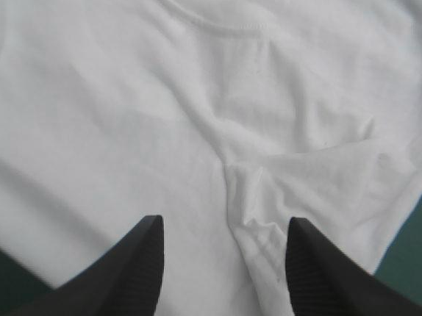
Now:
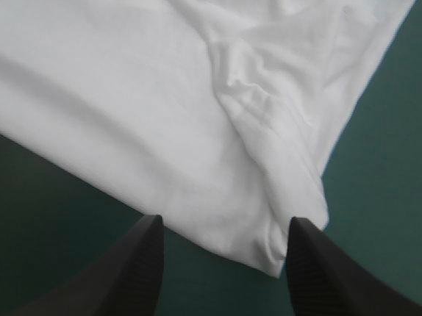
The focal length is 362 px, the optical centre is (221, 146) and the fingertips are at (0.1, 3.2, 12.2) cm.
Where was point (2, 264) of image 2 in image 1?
out of view
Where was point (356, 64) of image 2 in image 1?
[388, 210]
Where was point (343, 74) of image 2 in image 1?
[372, 219]
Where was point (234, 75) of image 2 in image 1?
[250, 211]
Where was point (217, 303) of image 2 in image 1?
out of view
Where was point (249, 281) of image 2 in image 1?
out of view
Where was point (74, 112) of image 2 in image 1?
[72, 230]
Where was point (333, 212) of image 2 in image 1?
out of view
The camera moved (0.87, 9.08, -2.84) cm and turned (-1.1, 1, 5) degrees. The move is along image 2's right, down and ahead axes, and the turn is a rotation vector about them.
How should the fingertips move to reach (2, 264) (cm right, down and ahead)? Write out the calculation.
Match in image 1: out of view, so can't triangulate
Estimated depth: about 27.3 cm
Right of the camera: about -16.3 cm
Down from the camera: about 8.8 cm
From the fingertips = (right, down, depth) - fingertips = (-16.3, 8.8, 27.3) - (0.1, 3.2, 12.2) = (-16.4, 5.6, 15.1) cm
Between the fingers? no
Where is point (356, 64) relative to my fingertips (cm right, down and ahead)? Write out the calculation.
Match in image 1: (388, 210)
Lens distortion: small
Corrected for the turn = (388, 210) rotated by (1.1, -1, -5) degrees = (385, 188)
Parallax in y = 188 - 64 = 124 px
Pixels from centre = 188 - 146 = 42 px
Depth = (focal length * move down - pixels from centre * move ahead) / parallax = (362 * 9.08 - 42 * (-2.84)) / 124 = (3286.96 - (-119.28)) / 124 = 3406.24 / 124 = 27.5 cm
Right of the camera = (x - centre x) * depth / focal length = (356 - 221) * 27.5 / 362 = 10.3 cm
Down from the camera = (y - centre y) * depth / focal length = (64 - 146) * 27.5 / 362 = -6.2 cm
From the fingertips = (right, down, depth) - fingertips = (10.3, -6.2, 27.5) - (0.1, 3.2, 12.2) = (10.2, -9.4, 15.3) cm
Between the fingers? no
